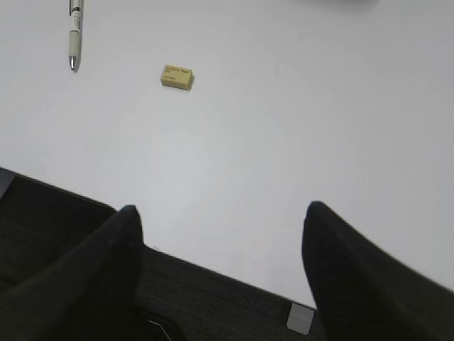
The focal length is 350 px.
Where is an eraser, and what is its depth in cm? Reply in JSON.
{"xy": [175, 77], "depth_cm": 38.2}
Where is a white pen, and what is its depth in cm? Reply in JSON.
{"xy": [73, 60], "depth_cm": 40.0}
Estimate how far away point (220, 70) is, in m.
0.400
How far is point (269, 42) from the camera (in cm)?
41.8
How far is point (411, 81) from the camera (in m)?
0.392
